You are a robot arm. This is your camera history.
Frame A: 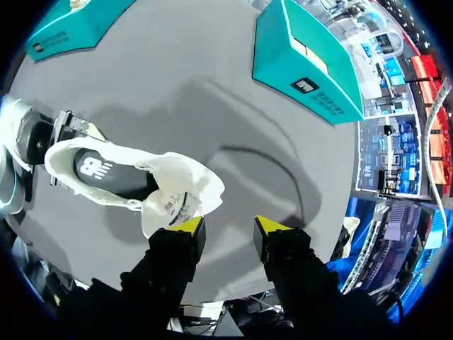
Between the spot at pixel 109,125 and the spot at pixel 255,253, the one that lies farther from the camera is the spot at pixel 255,253.
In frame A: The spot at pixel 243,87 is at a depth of 12.0 inches.
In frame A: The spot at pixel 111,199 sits 6.7 inches from the camera.
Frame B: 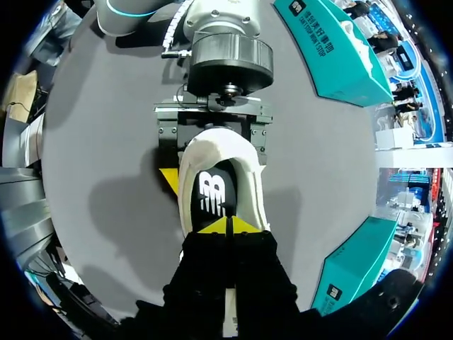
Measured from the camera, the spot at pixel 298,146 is 9.8 inches away.
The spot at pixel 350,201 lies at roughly 11.9 inches from the camera.
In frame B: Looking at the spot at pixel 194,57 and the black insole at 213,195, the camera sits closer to the spot at pixel 194,57.
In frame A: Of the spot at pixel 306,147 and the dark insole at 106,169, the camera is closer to the dark insole at 106,169.
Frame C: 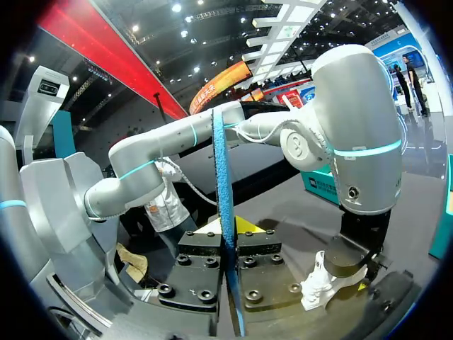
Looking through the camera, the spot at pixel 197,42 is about 154.0 inches away.
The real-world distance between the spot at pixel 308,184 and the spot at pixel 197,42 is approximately 219.6 inches.
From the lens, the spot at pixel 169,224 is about 46.7 inches away.
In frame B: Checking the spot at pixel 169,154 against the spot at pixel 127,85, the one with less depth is the spot at pixel 169,154.
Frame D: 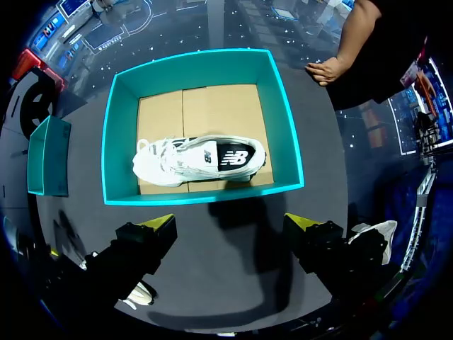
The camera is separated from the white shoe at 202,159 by 10.1 inches.
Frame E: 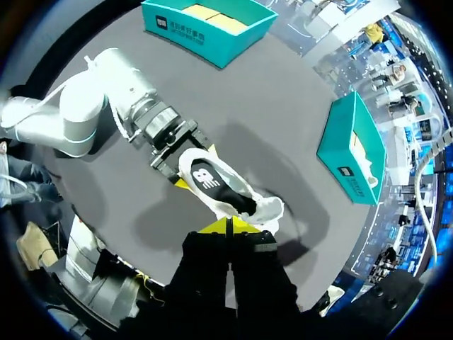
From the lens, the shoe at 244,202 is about 13.9 inches away.
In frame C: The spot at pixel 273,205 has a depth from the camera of 31.5 inches.
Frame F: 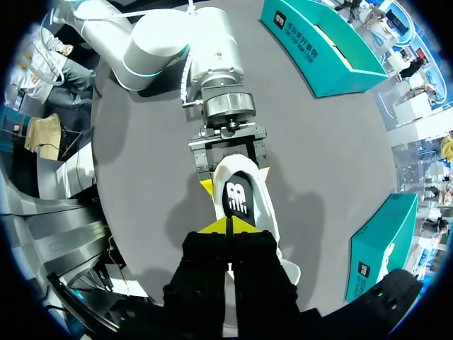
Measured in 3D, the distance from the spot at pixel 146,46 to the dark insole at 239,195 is 11.2 inches.
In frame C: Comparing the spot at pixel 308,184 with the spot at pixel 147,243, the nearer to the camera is the spot at pixel 308,184.
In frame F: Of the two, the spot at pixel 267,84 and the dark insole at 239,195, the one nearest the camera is the dark insole at 239,195.
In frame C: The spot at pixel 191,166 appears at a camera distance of 103.9 inches.
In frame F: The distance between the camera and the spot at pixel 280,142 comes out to 12.0 inches.
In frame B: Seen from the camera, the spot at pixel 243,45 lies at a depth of 2.9 inches.
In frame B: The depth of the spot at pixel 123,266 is 6.4 inches.
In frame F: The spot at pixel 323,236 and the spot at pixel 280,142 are 10.3 inches apart.
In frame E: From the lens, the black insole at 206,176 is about 12.5 inches away.
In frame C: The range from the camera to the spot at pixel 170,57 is 160.6 inches.
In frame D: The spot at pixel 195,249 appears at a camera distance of 13.3 inches.
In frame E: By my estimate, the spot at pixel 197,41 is 12.5 inches from the camera.
